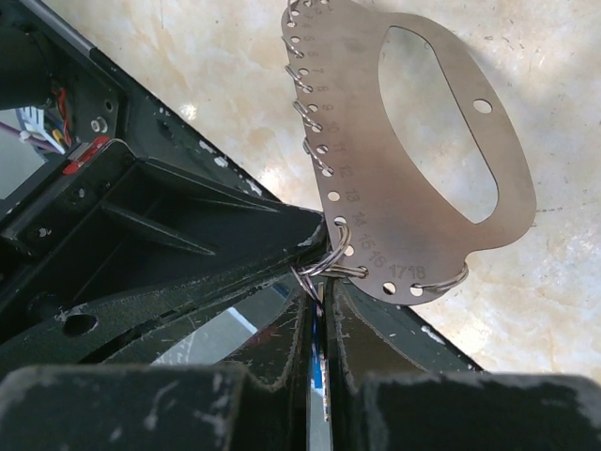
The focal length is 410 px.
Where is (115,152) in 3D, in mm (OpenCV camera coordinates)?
(-68, -27, 156)

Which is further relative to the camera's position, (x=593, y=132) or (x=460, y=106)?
(x=460, y=106)

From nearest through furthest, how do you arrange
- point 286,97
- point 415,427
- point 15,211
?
point 415,427
point 15,211
point 286,97

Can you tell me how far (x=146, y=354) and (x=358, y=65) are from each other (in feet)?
0.50

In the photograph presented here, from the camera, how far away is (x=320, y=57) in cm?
18.7

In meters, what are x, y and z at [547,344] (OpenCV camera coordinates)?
(0.138, 0.066, 0.214)

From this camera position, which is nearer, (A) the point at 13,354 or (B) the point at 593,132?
(A) the point at 13,354

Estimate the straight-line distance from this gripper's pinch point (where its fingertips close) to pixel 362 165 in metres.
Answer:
0.05

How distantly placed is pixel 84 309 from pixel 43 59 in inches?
12.03

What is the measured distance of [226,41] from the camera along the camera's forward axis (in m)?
0.26

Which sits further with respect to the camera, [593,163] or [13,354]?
[593,163]

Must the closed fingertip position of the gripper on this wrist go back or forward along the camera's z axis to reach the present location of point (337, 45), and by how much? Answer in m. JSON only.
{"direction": "forward", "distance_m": 0.043}

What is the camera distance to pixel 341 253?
140mm

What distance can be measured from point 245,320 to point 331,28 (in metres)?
0.25

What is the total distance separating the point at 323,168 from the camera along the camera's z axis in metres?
0.15

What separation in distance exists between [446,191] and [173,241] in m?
0.14

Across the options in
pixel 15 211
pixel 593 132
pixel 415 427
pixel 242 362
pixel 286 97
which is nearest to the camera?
pixel 415 427

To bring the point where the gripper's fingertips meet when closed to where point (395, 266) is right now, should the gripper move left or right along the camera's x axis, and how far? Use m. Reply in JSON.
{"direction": "right", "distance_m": 0.025}

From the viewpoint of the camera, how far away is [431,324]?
0.25 metres

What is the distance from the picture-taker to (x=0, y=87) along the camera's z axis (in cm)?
32.6

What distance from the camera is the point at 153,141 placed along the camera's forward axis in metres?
0.33

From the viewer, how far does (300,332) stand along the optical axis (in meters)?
0.09

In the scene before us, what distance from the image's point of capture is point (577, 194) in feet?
0.58

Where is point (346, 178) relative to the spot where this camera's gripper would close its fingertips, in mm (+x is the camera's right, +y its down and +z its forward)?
(9, -39, 3)

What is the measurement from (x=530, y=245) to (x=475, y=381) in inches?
7.78

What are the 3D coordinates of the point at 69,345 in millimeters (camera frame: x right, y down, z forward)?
(-70, 37, 129)

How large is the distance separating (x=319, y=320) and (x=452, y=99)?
14.4 centimetres
